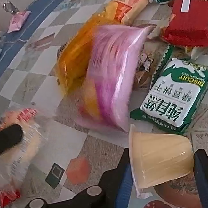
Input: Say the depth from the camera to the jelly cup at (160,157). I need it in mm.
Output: 108 mm
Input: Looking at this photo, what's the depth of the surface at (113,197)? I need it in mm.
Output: 78 mm
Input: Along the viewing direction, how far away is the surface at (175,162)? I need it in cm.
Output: 10.6 cm
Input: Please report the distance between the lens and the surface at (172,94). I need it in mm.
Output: 157 mm
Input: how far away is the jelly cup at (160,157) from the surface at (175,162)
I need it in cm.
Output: 0.9 cm
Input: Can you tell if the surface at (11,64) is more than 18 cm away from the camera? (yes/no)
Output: yes
